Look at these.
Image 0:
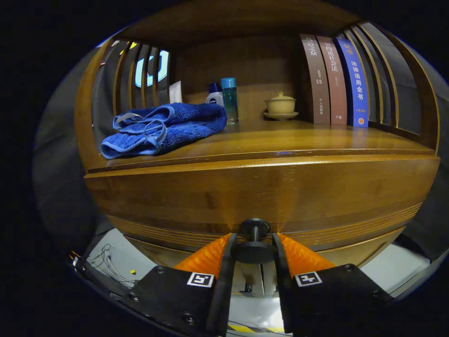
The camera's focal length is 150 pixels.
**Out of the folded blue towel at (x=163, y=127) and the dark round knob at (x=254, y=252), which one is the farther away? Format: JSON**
{"value": "folded blue towel"}

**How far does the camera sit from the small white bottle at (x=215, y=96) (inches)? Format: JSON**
{"value_in": 14.6}

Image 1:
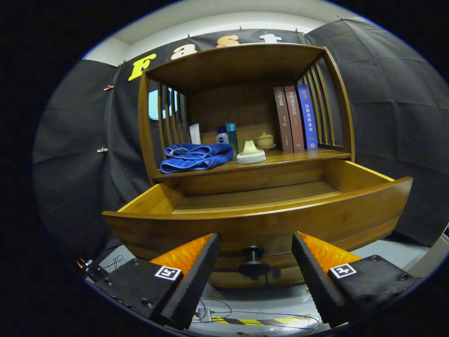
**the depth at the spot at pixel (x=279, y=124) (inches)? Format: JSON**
{"value_in": 19.2}

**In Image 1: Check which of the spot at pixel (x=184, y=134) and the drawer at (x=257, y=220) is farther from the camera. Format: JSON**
{"value": "spot at pixel (x=184, y=134)"}

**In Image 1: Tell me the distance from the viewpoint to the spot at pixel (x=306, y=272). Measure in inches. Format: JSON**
{"value_in": 2.8}

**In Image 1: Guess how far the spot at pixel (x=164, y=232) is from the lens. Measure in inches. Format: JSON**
{"value_in": 6.5}

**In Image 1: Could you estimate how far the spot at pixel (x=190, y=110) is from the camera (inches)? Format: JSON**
{"value_in": 27.2}

